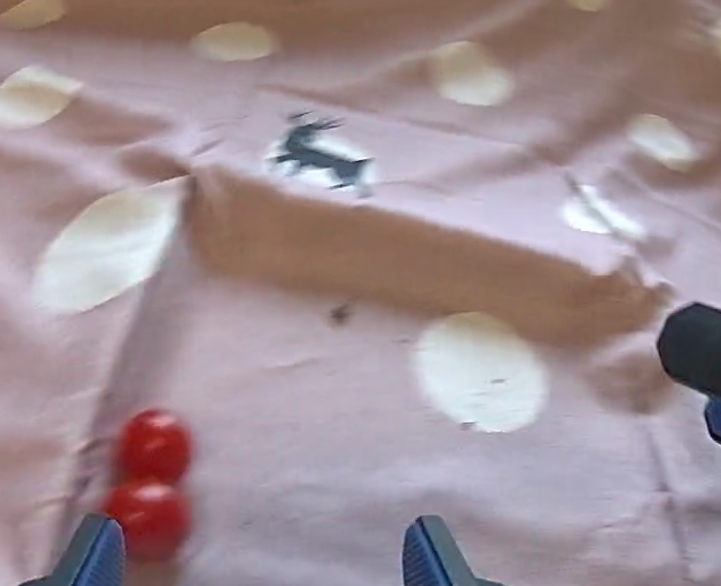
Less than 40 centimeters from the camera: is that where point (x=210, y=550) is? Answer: yes
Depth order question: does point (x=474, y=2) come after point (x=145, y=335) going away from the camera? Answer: yes
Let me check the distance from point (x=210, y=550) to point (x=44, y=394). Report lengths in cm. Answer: 8.1
